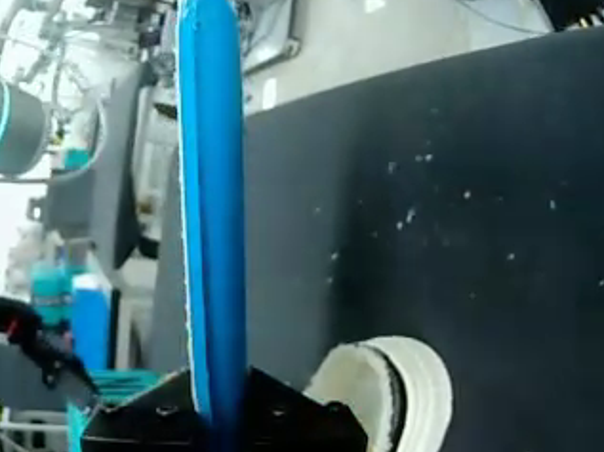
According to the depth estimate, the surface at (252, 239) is 41 cm from the camera.
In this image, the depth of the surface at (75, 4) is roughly 297 cm.
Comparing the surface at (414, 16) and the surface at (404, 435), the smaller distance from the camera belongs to the surface at (404, 435).
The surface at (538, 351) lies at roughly 17 cm from the camera.
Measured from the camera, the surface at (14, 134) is 31 cm away.
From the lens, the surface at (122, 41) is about 329 cm away.
